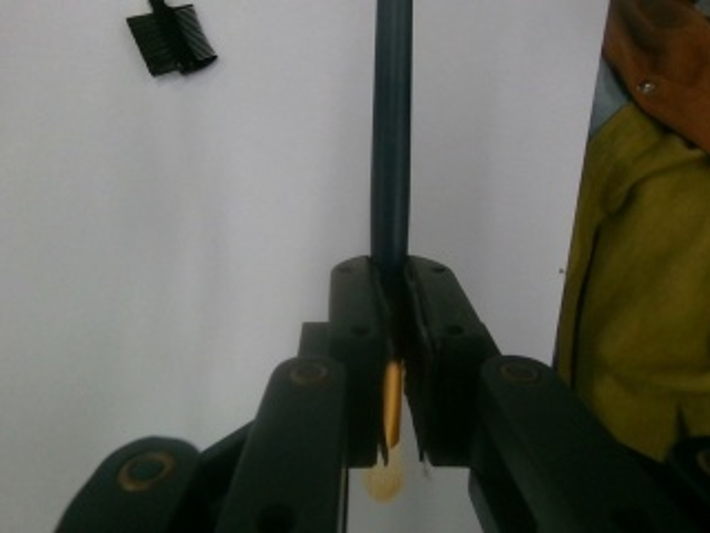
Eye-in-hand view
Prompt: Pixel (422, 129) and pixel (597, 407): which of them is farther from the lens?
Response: Pixel (597, 407).

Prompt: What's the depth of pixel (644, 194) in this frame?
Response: About 26.8 cm.

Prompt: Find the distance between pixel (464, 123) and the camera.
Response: About 20.1 cm.

